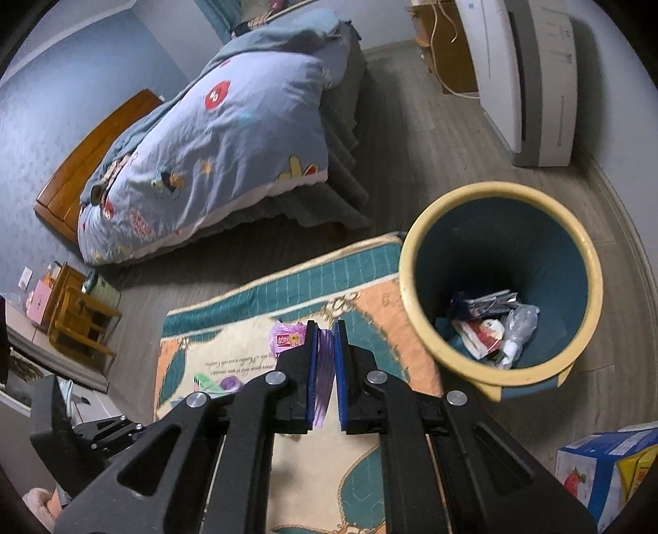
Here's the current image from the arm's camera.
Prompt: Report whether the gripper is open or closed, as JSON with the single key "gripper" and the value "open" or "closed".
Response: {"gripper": "open"}

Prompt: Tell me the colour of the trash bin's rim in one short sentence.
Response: The trash bin's rim is yellow.

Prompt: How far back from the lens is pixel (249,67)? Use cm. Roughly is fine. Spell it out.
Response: thirty-seven centimetres

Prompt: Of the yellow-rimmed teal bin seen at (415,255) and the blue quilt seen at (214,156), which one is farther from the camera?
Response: the blue quilt

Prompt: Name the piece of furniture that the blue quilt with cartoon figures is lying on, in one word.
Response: Bed

